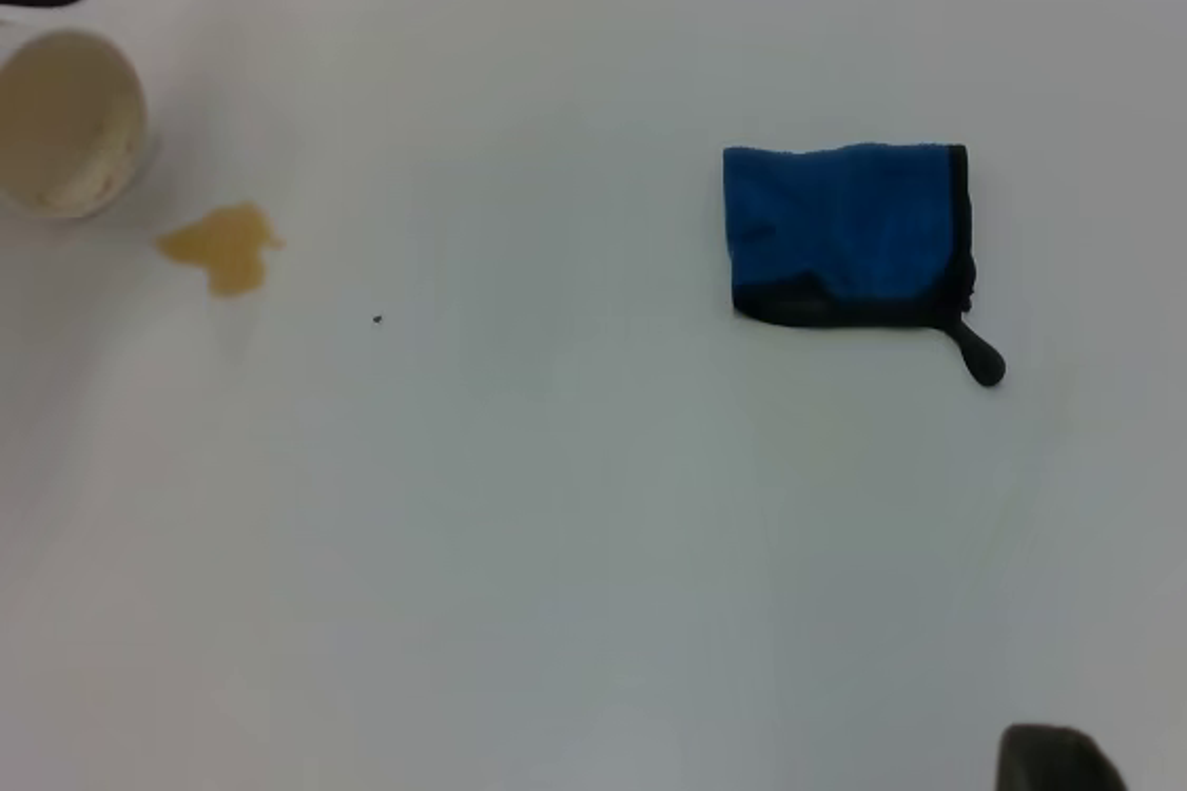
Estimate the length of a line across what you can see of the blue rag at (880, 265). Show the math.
Actual size ≈ 11.1 cm
Edges: (733, 270), (973, 263)
Size in pixels = √((973 − 733)² + (270 − 263)²) = 240 px
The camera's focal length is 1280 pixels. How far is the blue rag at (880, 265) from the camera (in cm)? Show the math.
Distance from the camera = focal length × actual size ÷ size in pixels = 1280 × 11.1 ÷ 240 = 59.2 cm
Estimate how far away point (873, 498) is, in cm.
54.1
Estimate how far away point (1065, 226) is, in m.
0.62
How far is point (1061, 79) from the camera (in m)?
0.67
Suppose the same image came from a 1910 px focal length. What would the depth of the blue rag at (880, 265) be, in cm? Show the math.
Distance from the camera = focal length × actual size ÷ size in pixels = 1910 × 11.1 ÷ 240 = 88.3 cm
